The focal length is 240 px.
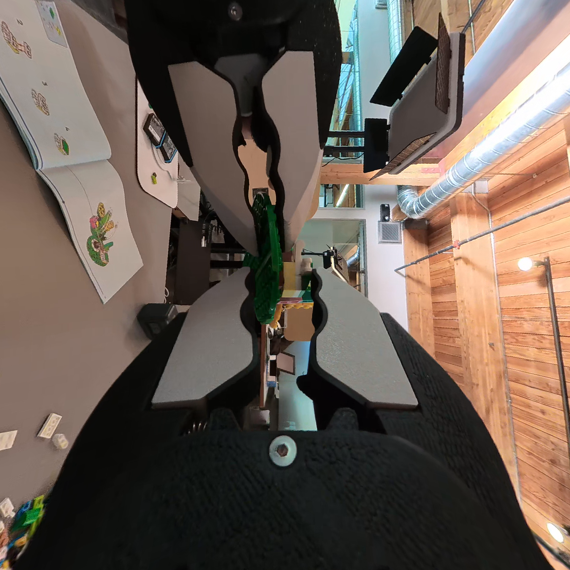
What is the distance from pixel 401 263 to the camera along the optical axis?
4117 millimetres

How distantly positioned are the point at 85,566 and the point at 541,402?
349.0cm

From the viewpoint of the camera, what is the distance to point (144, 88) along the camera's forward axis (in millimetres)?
104

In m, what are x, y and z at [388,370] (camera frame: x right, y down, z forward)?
(0.031, 0.026, 0.071)

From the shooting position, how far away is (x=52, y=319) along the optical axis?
29.7cm

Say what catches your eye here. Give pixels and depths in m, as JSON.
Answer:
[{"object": "open instruction booklet", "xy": [61, 123], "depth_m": 0.295}, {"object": "plate", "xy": [267, 277], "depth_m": 0.127}]

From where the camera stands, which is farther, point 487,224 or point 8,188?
point 487,224

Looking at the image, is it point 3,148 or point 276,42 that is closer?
point 276,42

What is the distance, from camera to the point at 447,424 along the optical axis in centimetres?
5.8

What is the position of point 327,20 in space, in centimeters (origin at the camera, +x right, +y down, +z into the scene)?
(1.9, -11.8, 10.6)

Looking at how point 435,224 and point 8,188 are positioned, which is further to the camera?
point 435,224

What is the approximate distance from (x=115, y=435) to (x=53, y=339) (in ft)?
1.143

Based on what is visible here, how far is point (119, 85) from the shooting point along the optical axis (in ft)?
1.330

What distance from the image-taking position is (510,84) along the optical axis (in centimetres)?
191.0

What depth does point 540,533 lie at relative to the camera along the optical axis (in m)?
2.248

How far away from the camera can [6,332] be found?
0.247 m

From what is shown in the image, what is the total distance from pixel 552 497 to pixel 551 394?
2.994 feet

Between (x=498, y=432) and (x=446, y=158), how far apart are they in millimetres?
3083
